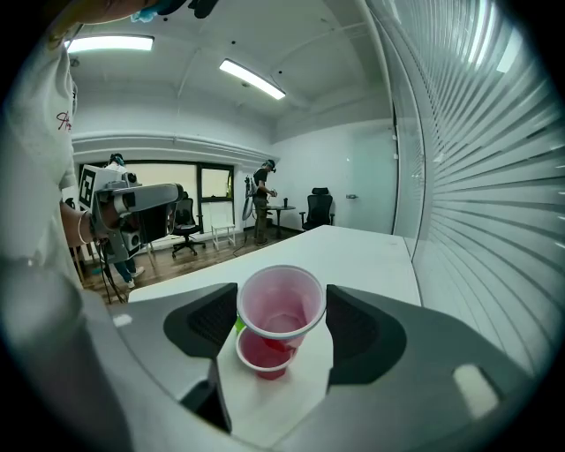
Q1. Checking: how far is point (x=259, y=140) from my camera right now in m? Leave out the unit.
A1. 3.40

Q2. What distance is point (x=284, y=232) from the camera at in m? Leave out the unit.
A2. 3.57

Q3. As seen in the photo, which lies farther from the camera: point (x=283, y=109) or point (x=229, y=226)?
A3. point (x=283, y=109)

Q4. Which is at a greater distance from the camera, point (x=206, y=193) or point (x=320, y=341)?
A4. point (x=206, y=193)

